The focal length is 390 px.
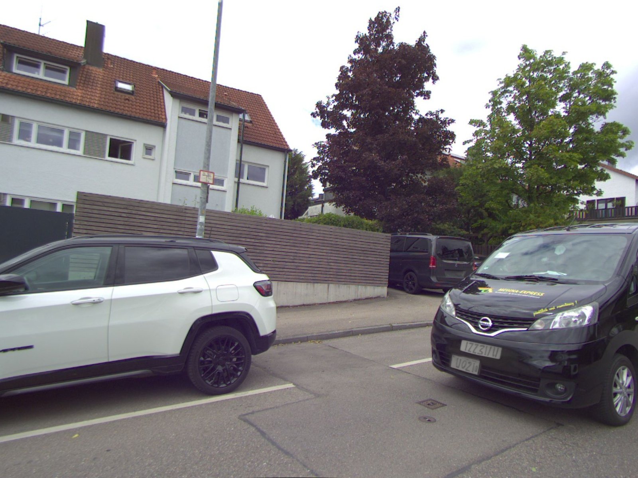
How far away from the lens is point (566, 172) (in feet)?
53.0

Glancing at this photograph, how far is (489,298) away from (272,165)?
14923 mm

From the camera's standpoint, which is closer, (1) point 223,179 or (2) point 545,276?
(2) point 545,276

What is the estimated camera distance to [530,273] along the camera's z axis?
497cm

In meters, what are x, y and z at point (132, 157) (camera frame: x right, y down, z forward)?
(-7.63, -3.21, 15.72)

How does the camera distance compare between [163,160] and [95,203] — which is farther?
[163,160]

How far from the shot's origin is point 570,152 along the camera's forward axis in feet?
51.6

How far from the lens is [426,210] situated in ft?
57.1

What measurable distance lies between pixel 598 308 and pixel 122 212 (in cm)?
800

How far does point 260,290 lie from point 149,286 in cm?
122

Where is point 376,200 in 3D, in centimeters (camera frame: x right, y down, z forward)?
(258, -168, 1805)

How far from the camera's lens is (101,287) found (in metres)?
3.54

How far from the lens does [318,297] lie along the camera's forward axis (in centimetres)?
1055

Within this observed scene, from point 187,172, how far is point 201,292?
41.6ft

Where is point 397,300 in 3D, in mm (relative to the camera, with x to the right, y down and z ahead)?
(2106, 1609, 10696)

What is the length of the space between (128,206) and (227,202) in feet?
27.1

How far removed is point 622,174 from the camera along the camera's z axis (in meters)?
38.7

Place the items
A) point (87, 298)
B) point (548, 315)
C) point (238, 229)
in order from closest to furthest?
1. point (87, 298)
2. point (548, 315)
3. point (238, 229)

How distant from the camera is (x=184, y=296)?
393cm

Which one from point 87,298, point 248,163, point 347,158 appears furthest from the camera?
point 248,163

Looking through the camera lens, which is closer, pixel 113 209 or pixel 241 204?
pixel 113 209

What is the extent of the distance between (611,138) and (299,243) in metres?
15.4

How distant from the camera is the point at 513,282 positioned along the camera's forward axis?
16.2 ft
